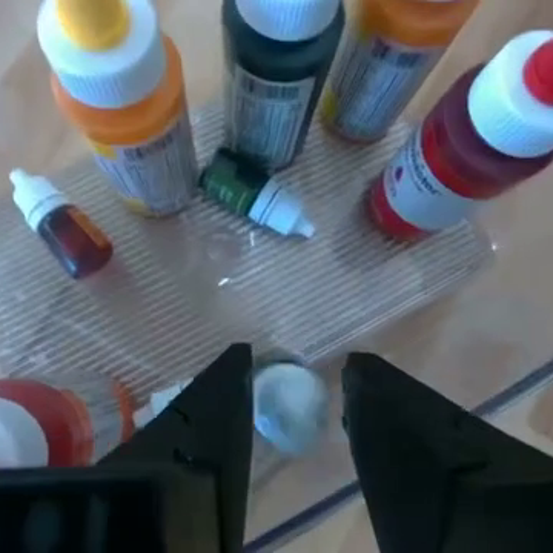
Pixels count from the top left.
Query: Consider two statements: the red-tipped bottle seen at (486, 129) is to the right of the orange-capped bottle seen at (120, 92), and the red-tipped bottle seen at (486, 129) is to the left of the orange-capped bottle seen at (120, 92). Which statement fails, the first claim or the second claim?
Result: the second claim
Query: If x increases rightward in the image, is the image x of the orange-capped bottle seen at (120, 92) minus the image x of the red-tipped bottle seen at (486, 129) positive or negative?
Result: negative
